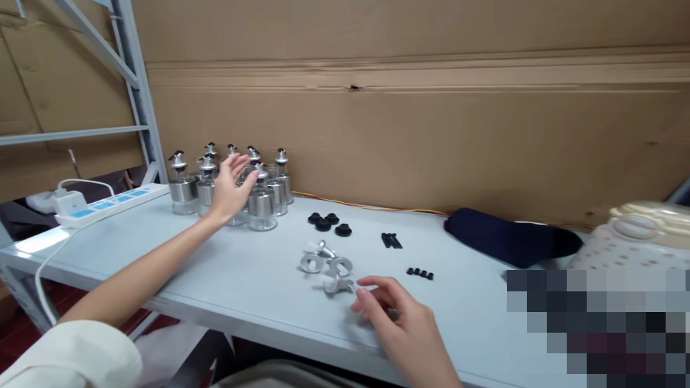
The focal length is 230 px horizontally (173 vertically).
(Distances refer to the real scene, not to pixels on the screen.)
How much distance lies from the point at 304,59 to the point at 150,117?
452 mm

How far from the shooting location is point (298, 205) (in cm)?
58.1

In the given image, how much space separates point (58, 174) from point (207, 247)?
0.417m

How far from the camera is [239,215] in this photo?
49.8 centimetres

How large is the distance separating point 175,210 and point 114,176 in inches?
35.84

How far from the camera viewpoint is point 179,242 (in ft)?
0.929

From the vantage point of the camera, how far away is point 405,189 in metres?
0.605

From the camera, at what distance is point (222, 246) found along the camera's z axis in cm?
40.2

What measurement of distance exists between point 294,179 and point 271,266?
31.7 cm

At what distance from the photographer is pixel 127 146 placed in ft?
1.677

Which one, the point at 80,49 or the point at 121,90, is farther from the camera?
the point at 121,90

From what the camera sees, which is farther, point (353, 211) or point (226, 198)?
point (353, 211)

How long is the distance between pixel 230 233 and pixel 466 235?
44.9 centimetres

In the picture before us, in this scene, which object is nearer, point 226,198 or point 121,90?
point 226,198

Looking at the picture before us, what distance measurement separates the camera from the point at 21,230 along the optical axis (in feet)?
3.538

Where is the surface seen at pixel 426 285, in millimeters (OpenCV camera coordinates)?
(110, 172, 406)

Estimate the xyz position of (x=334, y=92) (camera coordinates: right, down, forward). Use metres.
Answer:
(-0.021, -0.293, 0.484)

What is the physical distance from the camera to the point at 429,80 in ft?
1.534

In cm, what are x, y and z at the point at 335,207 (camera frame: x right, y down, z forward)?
(-2.8, 4.2, 58.8)

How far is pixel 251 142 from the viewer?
0.593 m

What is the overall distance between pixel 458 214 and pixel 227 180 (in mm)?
462
